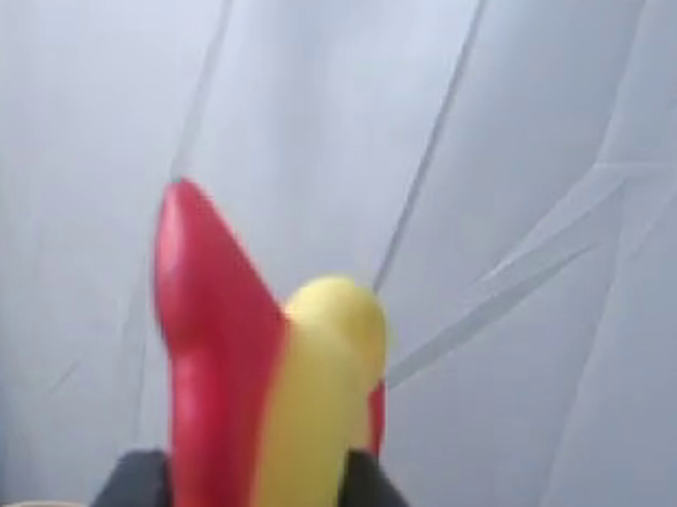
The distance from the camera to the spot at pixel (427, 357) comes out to 69.5 cm.
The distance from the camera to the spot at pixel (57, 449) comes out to 84.3 cm.
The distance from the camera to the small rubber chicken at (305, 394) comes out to 10.5 cm.
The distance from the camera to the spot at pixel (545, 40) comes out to 65.0 cm.
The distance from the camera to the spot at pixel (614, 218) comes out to 64.2 cm.
